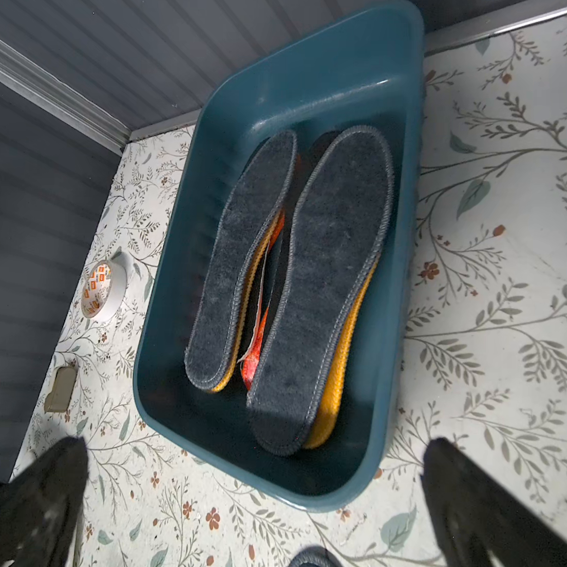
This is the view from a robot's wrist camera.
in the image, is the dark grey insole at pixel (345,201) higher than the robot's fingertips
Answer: Yes.
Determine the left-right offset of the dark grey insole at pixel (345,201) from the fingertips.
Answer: Right 71 millimetres.
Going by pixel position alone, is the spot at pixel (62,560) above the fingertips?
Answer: No.
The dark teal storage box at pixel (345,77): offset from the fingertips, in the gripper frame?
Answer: Right 83 millimetres, up 87 millimetres and forward 312 millimetres.
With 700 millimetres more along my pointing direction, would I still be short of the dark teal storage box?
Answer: No.
